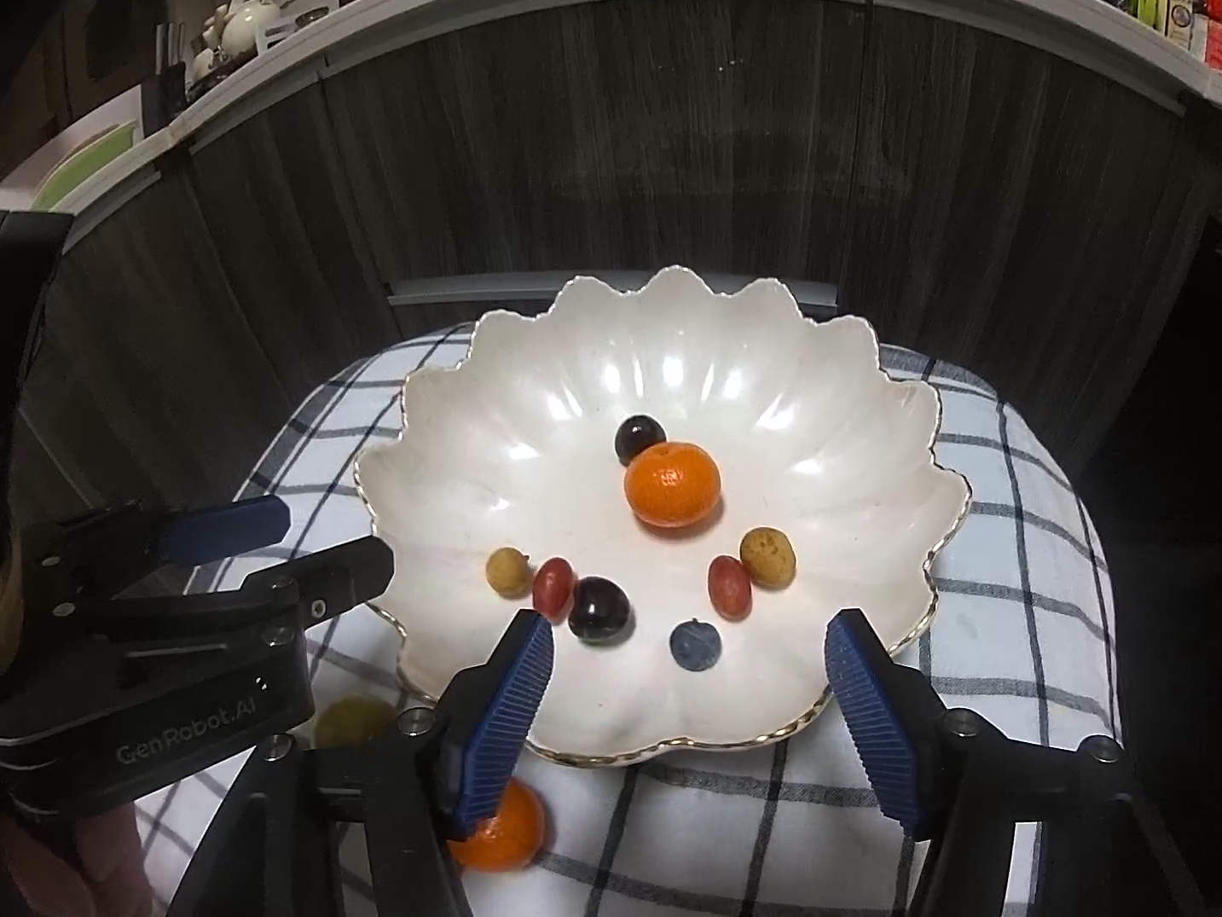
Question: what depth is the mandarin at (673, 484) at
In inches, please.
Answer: 9.7 in

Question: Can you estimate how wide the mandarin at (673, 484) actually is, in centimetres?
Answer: 4.7 cm

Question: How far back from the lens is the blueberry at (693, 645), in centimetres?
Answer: 21.6 cm

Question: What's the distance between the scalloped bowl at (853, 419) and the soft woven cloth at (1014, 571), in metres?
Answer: 0.124 m

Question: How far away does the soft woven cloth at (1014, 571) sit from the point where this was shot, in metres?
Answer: 0.242 m

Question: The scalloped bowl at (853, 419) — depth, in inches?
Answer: 10.9 in

